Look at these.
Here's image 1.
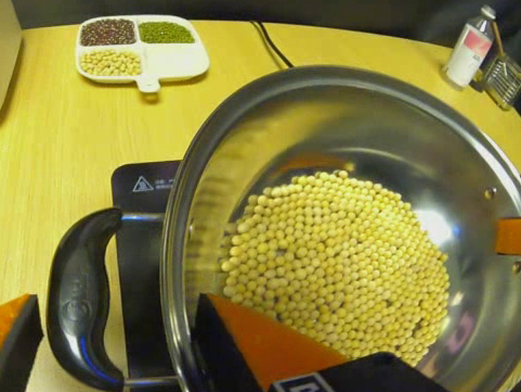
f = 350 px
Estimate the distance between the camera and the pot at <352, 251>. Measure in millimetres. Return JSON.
{"answer_mm": 239}

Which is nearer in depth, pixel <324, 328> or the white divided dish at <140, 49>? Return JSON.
{"answer": "pixel <324, 328>"}

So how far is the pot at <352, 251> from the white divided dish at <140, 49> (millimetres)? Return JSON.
{"answer_mm": 333}

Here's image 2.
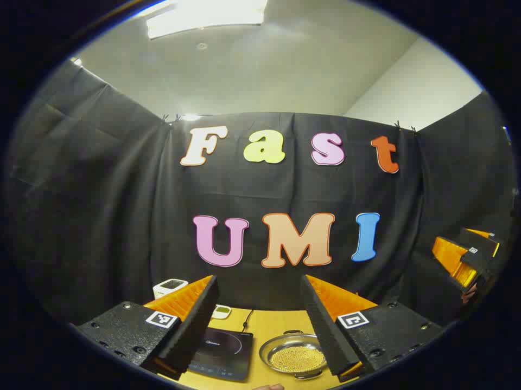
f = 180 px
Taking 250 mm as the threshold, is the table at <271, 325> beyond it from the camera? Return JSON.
{"answer": true}

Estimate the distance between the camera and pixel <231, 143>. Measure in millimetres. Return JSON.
{"answer_mm": 943}

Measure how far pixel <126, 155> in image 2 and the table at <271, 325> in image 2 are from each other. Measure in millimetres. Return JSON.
{"answer_mm": 1277}

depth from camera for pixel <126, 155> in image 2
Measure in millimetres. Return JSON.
{"answer_mm": 765}

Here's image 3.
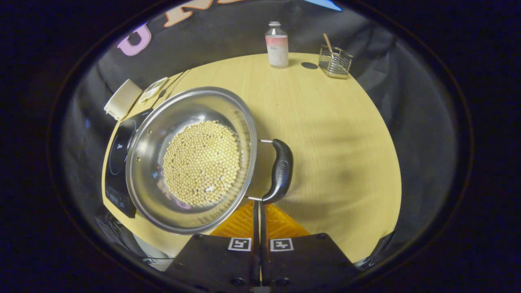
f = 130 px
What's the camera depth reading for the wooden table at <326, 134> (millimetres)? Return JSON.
{"answer_mm": 209}

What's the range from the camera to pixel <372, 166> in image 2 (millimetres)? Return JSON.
{"answer_mm": 790}

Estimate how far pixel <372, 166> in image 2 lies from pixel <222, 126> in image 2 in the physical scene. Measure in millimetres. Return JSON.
{"answer_mm": 918}

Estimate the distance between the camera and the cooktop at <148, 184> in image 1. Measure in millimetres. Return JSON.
{"answer_mm": 220}

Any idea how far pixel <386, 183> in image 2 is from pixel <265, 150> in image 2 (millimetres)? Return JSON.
{"answer_mm": 703}

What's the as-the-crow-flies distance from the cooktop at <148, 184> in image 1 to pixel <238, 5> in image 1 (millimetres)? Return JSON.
{"answer_mm": 397}

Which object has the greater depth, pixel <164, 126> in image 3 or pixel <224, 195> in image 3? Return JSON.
{"answer": "pixel <164, 126> in image 3"}

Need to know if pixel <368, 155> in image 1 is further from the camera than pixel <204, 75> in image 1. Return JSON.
{"answer": false}

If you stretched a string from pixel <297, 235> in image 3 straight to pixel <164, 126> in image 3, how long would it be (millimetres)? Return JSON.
{"answer_mm": 308}

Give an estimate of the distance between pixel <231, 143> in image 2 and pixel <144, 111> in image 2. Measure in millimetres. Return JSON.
{"answer_mm": 740}

